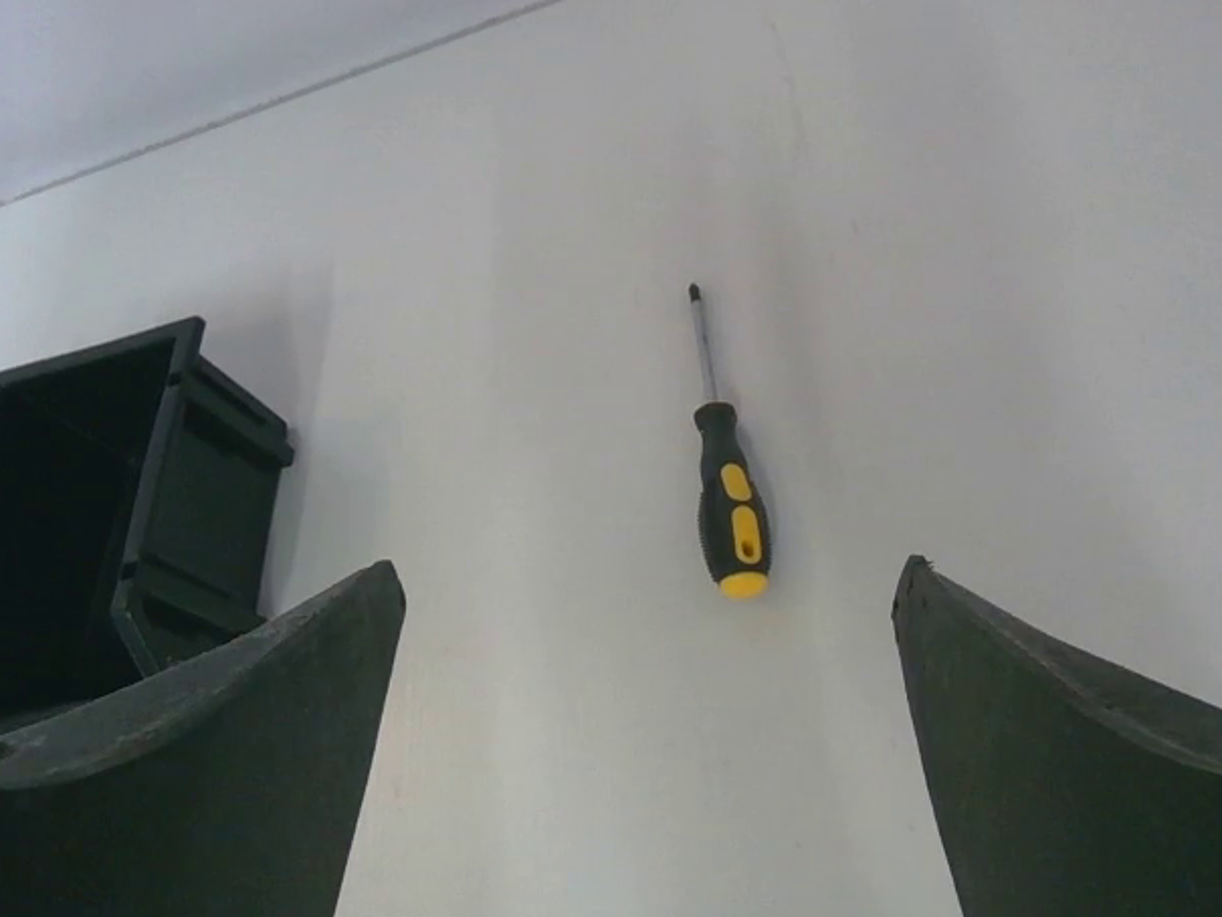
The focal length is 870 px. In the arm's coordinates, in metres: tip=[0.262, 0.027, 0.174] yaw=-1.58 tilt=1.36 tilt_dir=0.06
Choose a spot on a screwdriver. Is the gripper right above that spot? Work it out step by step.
Screwdriver: at (726, 485)
Spot straight below the gripper: (797, 741)
Offset right in the picture ≈ -0.017 m
Offset up in the picture ≈ 0.090 m
Picture right, in the arm's axes = (cos(yaw), sin(yaw)) = (cos(-1.58), sin(-1.58)) = (-0.009, -1.000)
Picture up, in the arm's axes = (-sin(yaw), cos(yaw)) = (1.000, -0.009)
Move = offset right · picture right + offset up · picture up = -0.017 · (-0.009, -1.000) + 0.090 · (1.000, -0.009) = (0.090, 0.016) m
Target = tip + move = (0.262, 0.027) + (0.090, 0.016) = (0.352, 0.043) m
Length of the move = √(0.090² + 0.016²) = 0.091 m
Lined up (within 0.02 m)? 0.091 ≥ 0.02, so no
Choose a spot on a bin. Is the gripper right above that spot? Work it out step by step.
Bin: at (207, 505)
Spot straight below the gripper: (797, 741)
Offset right in the picture ≈ -0.232 m
Offset up in the picture ≈ 0.101 m
Picture right, in the arm's axes = (cos(yaw), sin(yaw)) = (cos(-1.58), sin(-1.58)) = (-0.009, -1.000)
Picture up, in the arm's axes = (-sin(yaw), cos(yaw)) = (1.000, -0.009)
Move = offset right · picture right + offset up · picture up = -0.232 · (-0.009, -1.000) + 0.101 · (1.000, -0.009) = (0.103, 0.231) m
Target = tip + move = (0.262, 0.027) + (0.103, 0.231) = (0.365, 0.258) m
Length of the move = √(0.103² + 0.231²) = 0.253 m
Lined up (within 0.02 m)? 0.253 ≥ 0.02, so no
